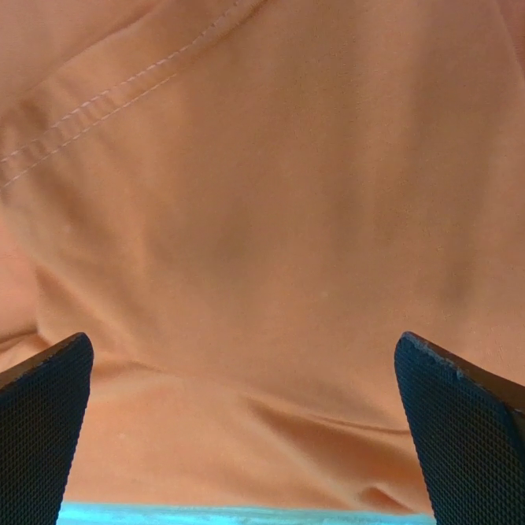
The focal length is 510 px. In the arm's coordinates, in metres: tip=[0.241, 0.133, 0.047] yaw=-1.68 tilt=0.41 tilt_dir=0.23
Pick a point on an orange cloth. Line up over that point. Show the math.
Orange cloth: pixel (298, 178)
Going straight down, the gripper lands at: (261, 284)
Offset right in the image ≈ 0.012 m
Offset up in the image ≈ 0.040 m
Image right, in the arm's axes = (cos(yaw), sin(yaw)) = (cos(-1.68), sin(-1.68)) = (-0.109, -0.994)
Image up, in the arm's axes = (-sin(yaw), cos(yaw)) = (0.994, -0.109)
Move = offset right × image right + offset up × image up = 0.012 × (-0.109, -0.994) + 0.040 × (0.994, -0.109) = (0.038, -0.016) m
Goal = tip + move = (0.241, 0.133) + (0.038, -0.016) = (0.279, 0.117) m
Length of the move = √(0.038² + (-0.016)²) = 0.041 m
Already lined up (within 0.02 m)? 0.041 ≥ 0.02, so no
